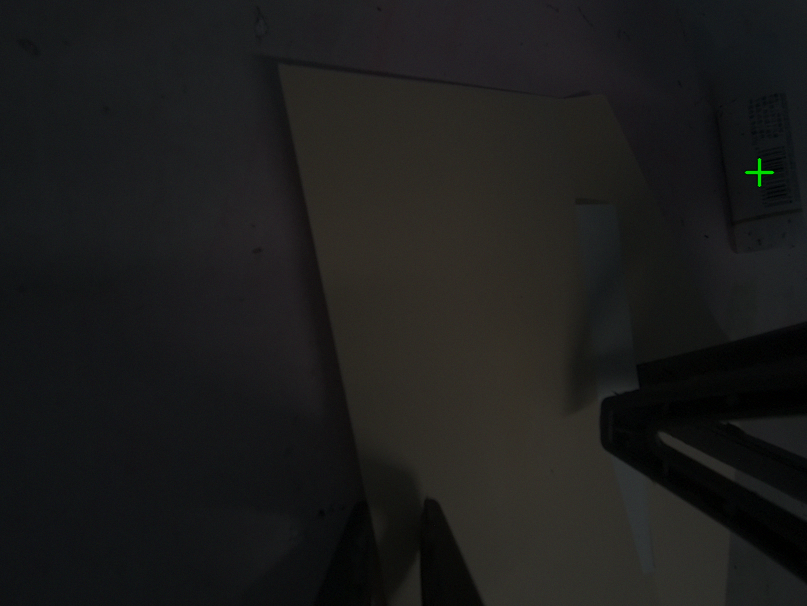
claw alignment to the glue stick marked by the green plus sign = 179 mm right, 56 mm up
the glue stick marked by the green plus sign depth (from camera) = 184 mm
